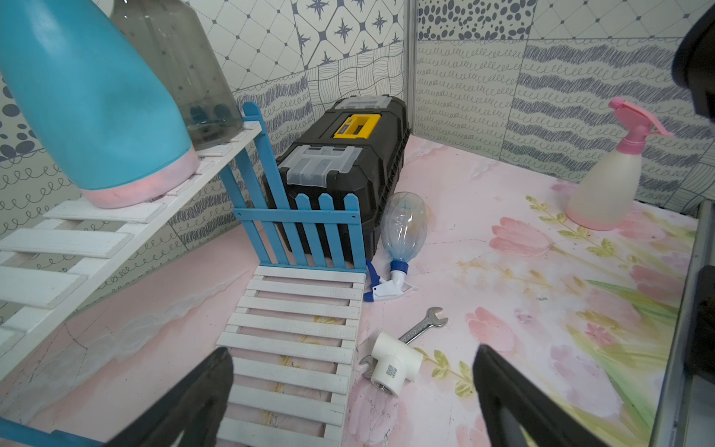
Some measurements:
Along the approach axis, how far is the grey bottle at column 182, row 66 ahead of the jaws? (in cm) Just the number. 19.1
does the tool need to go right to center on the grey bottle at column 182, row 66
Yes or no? no
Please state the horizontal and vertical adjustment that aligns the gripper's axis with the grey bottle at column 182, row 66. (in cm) left by 15.0, up by 10.0
